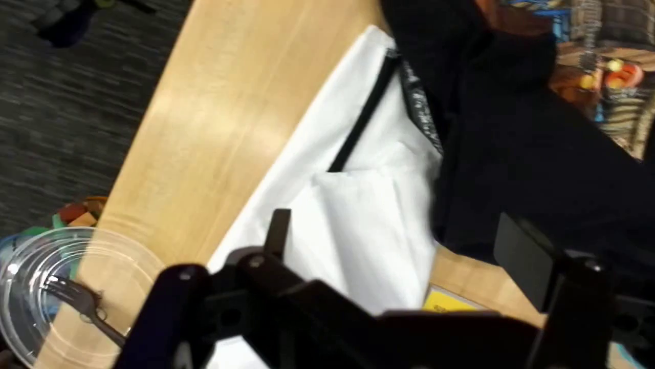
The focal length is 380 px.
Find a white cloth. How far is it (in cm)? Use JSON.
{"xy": [364, 220], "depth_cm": 36.4}
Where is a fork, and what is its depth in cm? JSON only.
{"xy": [81, 302], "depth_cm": 38.3}
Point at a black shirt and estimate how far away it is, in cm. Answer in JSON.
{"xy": [517, 134], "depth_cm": 32.2}
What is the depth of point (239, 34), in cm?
33.8
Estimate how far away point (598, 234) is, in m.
0.343
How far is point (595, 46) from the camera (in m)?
0.331
